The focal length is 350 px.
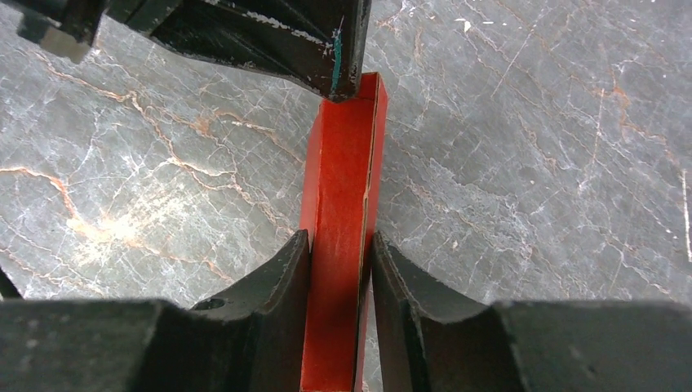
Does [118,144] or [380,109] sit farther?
[118,144]

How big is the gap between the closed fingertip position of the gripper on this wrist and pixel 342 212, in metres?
0.01

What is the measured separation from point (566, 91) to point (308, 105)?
193mm

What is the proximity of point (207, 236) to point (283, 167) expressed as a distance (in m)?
0.06

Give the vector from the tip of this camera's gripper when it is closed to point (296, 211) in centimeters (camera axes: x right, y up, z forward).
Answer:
(-2.9, 0.8, 7.4)

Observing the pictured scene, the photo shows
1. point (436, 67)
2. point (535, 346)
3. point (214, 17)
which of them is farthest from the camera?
point (436, 67)

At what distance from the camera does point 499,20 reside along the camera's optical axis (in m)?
0.26

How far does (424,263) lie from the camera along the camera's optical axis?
0.761ft

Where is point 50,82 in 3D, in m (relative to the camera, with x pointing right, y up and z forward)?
(-0.177, 0.069, 0.211)

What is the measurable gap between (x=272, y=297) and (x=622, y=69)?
32.4 cm

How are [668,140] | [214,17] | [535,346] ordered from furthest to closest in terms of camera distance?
[668,140], [214,17], [535,346]

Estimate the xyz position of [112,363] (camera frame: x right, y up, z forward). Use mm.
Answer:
(-20, -15, 31)

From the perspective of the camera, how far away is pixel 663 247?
26.0cm

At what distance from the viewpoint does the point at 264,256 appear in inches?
8.57

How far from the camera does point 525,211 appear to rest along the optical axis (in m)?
0.25

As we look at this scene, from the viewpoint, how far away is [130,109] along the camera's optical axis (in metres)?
0.22

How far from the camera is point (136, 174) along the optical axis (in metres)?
0.21

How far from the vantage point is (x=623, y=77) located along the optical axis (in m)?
0.27

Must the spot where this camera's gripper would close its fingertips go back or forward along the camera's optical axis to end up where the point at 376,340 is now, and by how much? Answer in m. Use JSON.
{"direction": "forward", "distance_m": 0.073}

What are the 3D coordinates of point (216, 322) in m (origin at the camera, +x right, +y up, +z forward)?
(-0.016, -0.015, 0.043)

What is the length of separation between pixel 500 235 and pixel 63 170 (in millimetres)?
279

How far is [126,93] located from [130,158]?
0.133 ft

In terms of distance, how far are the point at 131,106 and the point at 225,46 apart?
146 millimetres

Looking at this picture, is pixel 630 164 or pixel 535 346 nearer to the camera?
pixel 535 346

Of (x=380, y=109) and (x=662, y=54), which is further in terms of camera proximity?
(x=662, y=54)

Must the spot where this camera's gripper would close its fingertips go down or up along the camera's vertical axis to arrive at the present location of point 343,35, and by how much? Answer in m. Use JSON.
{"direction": "up", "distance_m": 0.066}

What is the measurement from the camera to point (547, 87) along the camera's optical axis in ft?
0.85
